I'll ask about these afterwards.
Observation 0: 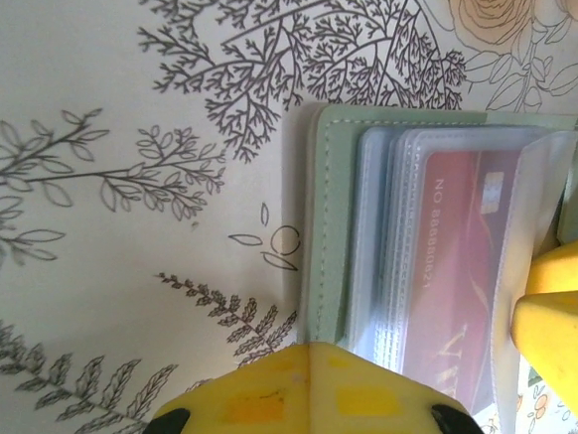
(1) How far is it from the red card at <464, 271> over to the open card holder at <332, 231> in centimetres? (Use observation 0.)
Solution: 4.1
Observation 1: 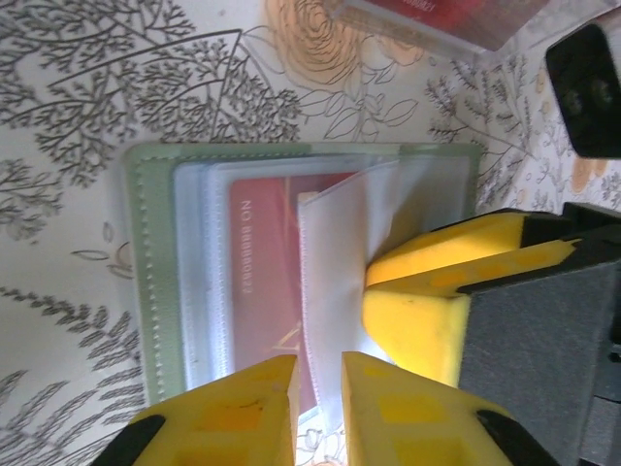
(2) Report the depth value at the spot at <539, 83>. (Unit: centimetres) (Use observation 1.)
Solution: 21.5
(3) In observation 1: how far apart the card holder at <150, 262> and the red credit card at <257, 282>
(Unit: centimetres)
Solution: 3.3
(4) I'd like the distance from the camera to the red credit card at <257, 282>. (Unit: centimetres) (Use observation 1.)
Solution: 12.1
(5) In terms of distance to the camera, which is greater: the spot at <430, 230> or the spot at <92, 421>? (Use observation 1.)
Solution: spot at <430, 230>
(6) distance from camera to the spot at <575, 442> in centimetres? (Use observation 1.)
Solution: 10.0
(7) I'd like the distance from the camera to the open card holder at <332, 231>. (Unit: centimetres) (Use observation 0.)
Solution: 8.7
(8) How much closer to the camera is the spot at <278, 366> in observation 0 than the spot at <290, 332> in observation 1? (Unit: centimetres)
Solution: 5.3
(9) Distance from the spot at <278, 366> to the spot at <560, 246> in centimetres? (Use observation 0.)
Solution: 11.5
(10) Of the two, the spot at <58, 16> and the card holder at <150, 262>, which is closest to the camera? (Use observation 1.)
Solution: spot at <58, 16>
